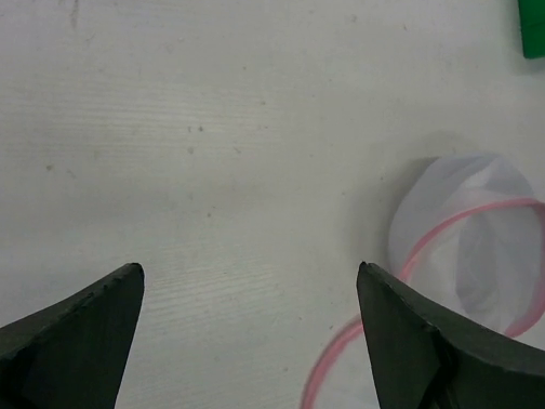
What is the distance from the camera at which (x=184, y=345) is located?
0.29 meters

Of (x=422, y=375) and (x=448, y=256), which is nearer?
(x=422, y=375)

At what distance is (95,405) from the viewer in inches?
4.16

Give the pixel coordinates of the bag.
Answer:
(479, 248)

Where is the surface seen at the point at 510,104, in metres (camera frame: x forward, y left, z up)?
(0.458, -0.265, 0.111)

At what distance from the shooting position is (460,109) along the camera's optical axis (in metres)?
0.41

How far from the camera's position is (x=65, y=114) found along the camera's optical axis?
0.796ft

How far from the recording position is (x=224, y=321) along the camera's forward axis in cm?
30.1

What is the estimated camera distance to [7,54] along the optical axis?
227 millimetres

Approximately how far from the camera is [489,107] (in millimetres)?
438

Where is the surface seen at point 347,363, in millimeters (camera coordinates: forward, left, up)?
(361, -64, -136)

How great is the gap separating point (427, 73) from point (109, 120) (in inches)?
11.31

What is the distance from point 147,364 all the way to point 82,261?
0.263 ft

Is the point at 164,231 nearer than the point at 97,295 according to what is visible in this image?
No

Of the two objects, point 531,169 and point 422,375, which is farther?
point 531,169

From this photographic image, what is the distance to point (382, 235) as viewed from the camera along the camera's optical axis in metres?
0.37

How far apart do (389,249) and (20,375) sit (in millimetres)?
335

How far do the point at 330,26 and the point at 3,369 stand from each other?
0.32 meters
